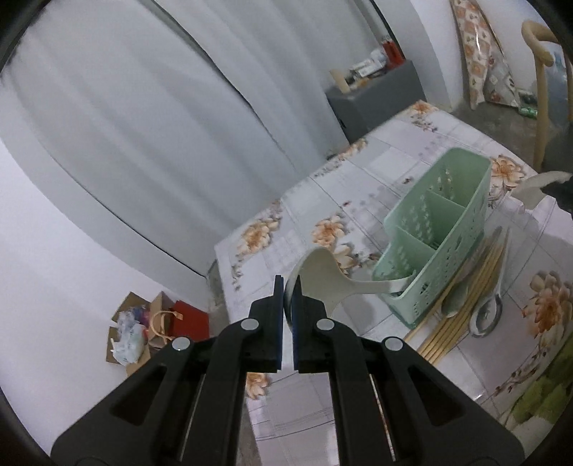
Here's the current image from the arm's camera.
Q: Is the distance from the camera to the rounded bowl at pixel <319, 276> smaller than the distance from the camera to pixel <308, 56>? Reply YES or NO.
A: YES
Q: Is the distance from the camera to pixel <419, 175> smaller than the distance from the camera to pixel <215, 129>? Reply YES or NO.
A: YES
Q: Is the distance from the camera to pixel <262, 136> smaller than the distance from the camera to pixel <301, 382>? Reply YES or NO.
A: NO
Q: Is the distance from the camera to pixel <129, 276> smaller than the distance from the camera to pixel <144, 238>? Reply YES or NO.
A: YES
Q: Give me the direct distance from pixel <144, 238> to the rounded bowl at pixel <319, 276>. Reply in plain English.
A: Roughly 1.346 m.
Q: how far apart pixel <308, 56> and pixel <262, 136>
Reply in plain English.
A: Straight line: 0.563 m.
